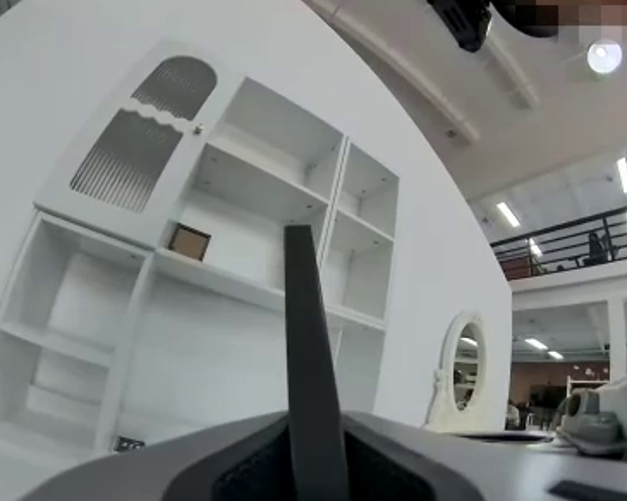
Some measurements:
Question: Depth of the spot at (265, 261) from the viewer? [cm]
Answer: Around 88.4 cm.

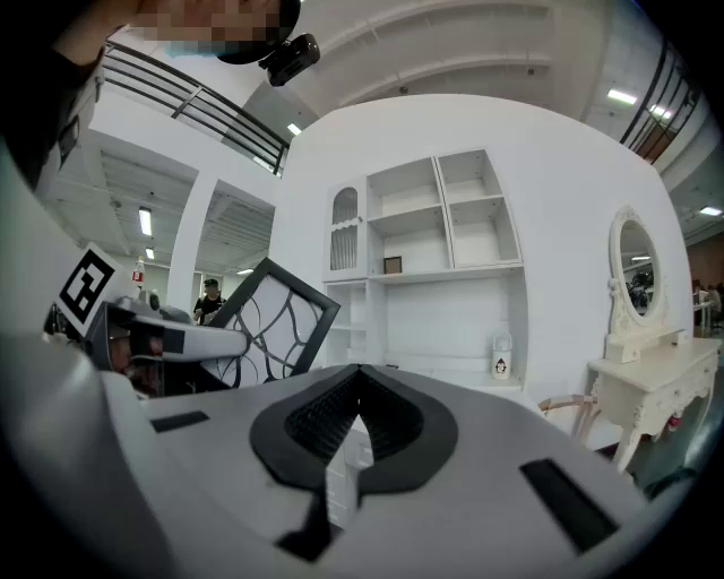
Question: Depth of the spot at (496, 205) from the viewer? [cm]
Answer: Around 62.8 cm.

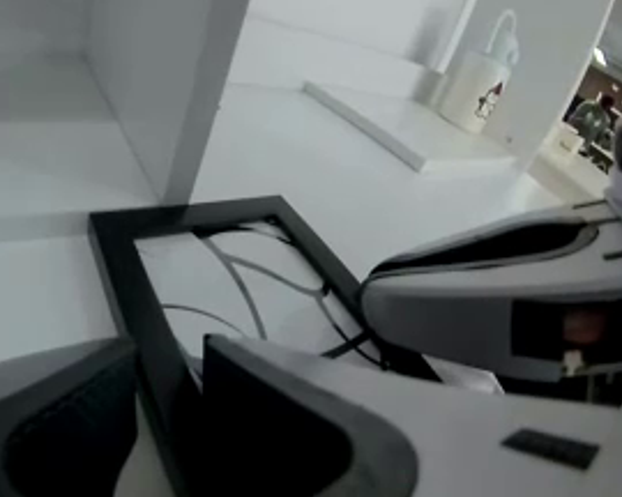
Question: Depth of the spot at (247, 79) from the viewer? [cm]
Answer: Around 38.7 cm.

